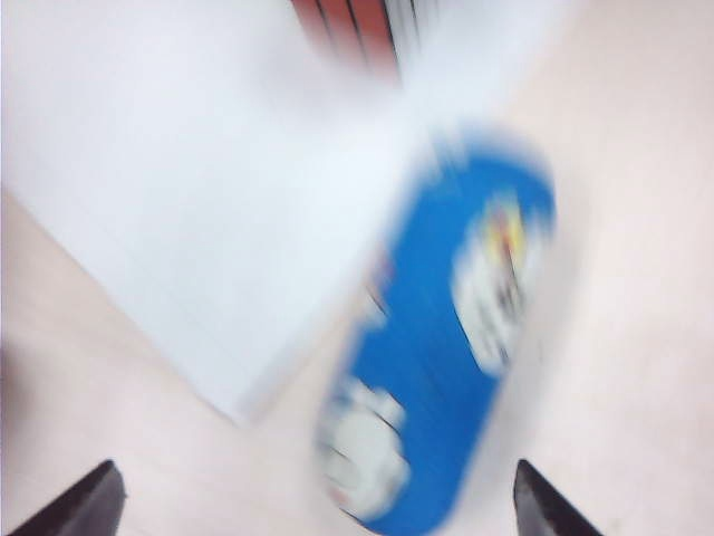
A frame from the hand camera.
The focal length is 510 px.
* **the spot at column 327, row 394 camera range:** 226 millimetres.
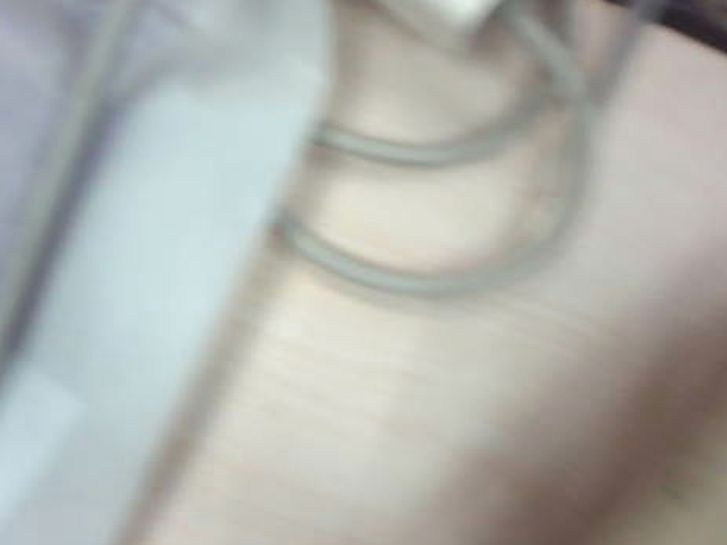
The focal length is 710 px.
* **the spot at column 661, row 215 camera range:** 239 millimetres.
